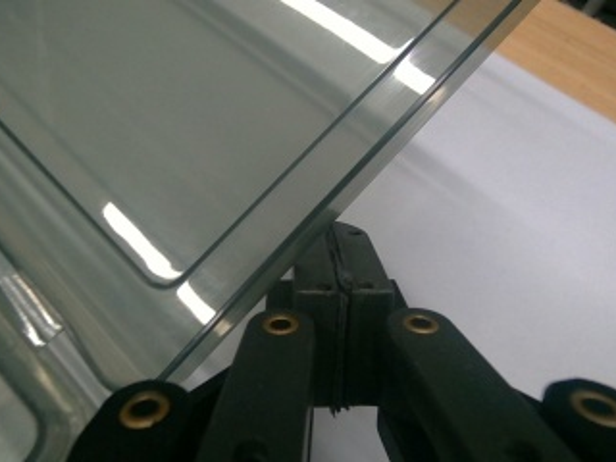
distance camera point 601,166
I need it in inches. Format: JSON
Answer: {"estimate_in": 5.8}
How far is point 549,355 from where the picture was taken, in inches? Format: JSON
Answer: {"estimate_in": 4.4}
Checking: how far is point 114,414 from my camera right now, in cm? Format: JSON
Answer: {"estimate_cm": 5.3}
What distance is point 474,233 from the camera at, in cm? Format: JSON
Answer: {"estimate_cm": 12.8}
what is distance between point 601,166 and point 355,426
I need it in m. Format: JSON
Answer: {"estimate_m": 0.129}
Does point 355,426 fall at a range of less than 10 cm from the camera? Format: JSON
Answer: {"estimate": true}
